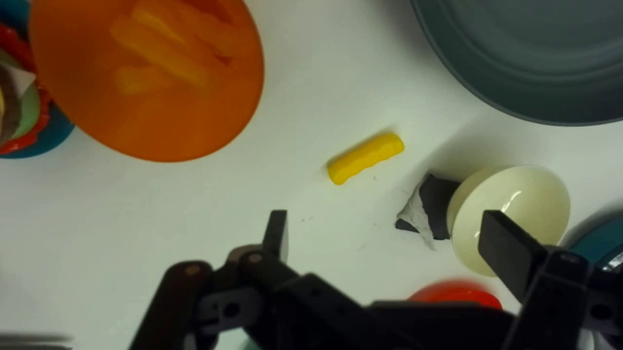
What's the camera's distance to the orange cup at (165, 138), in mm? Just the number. 152
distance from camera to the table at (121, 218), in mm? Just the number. 247
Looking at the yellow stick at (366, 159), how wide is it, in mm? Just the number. 16
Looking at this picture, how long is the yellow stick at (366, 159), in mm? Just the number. 53
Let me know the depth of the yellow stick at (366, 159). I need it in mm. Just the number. 241
